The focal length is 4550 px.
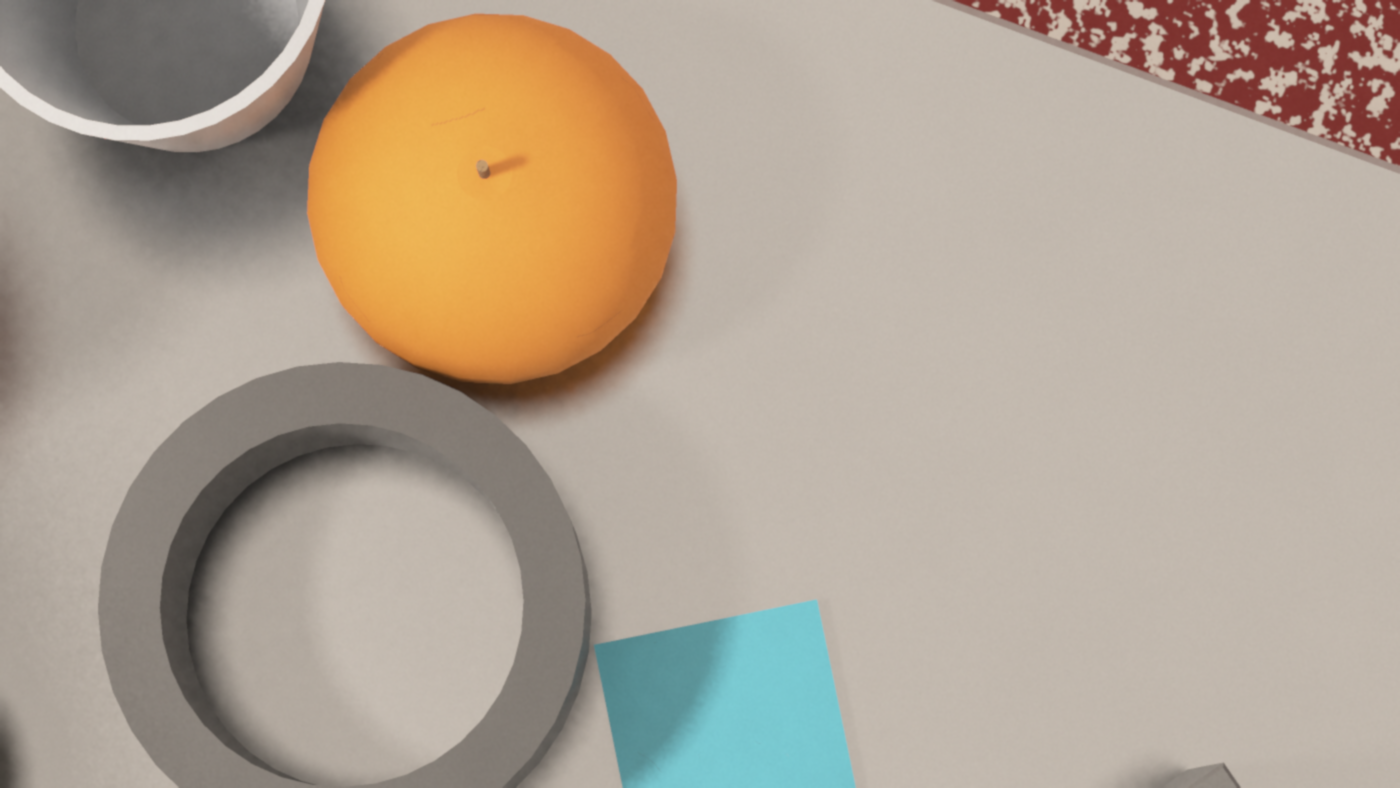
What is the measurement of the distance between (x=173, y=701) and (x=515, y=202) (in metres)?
0.127

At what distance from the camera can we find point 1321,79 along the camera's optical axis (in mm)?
1795

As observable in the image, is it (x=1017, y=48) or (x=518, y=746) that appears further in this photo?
(x=1017, y=48)

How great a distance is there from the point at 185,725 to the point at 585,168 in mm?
143

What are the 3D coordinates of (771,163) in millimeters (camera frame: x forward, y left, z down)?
(1007, -16, -51)

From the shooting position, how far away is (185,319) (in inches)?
39.53

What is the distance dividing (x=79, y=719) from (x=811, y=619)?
16.2cm

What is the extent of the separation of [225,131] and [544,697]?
5.36 inches

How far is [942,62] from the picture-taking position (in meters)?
1.009

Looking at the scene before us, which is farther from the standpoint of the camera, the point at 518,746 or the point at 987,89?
the point at 987,89

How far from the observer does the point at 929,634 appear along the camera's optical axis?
0.996m

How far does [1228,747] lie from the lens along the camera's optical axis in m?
0.993

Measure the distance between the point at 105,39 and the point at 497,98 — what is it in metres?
0.115

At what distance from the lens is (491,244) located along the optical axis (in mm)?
934

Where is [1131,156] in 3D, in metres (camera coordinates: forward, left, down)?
(1.007, -0.096, -0.053)

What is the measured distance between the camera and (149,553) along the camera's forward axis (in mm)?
951

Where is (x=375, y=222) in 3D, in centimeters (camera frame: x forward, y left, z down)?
(93.9, 6.7, -3.5)

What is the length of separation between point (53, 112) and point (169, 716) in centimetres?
12.9

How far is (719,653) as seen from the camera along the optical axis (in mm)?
992

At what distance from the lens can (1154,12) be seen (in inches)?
70.77
